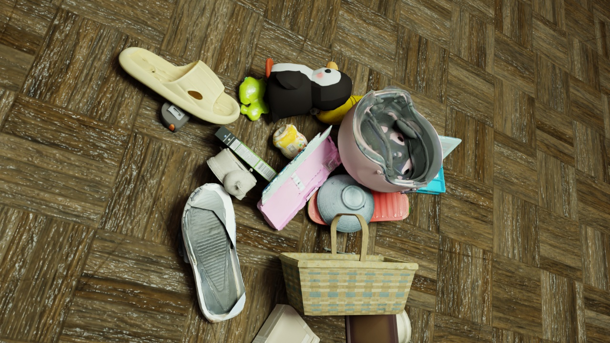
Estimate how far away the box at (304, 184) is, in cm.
93.0
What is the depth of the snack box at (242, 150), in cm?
91.7
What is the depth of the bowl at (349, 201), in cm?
96.4
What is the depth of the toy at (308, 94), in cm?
97.3
